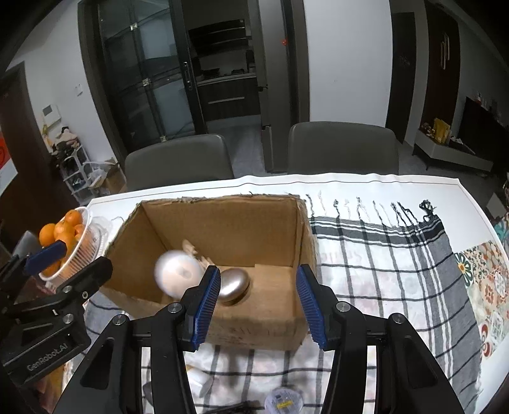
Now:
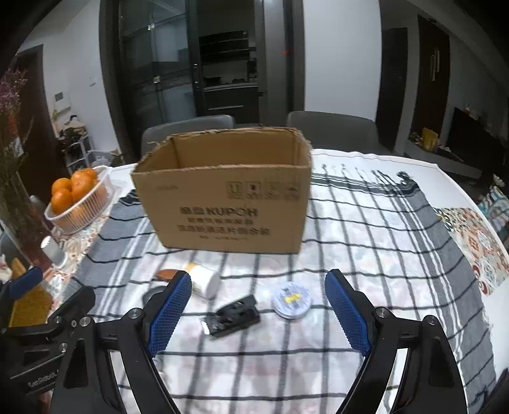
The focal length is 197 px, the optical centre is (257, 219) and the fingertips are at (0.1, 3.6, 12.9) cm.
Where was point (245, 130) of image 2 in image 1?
[229, 196]
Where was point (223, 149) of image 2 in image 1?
[204, 220]
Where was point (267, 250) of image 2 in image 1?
[262, 345]
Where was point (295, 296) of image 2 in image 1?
[287, 403]
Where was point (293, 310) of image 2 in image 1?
out of view
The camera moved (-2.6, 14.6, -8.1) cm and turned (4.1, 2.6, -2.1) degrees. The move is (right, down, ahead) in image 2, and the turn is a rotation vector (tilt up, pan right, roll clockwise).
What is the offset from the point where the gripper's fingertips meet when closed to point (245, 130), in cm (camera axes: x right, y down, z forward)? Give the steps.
In image 1: (229, 196)
Lens distortion: too large to triangulate
Depth ≈ 30.4 cm
Right of the camera ≈ -2.0 cm
Down from the camera ≈ -14.9 cm
From the fingertips = (right, down, depth) - fingertips = (-2.0, -14.9, 30.4) - (0.1, 3.6, 12.9) = (-2.1, -18.5, 17.5) cm
Between the fingers? no
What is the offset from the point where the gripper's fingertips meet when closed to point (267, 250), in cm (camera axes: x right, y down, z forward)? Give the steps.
In image 1: (262, 345)
Lens distortion: too large to triangulate
Depth ≈ 29.0 cm
Right of the camera = (x - centre x) * depth / focal length = (267 - 257) * 29.0 / 197 = 1.5 cm
Down from the camera = (y - centre y) * depth / focal length = (250 - 219) * 29.0 / 197 = 4.6 cm
From the fingertips = (right, down, depth) - fingertips = (1.5, 4.6, 29.0) - (0.1, 3.6, 12.9) = (1.4, 1.0, 16.1) cm
Between the fingers? no
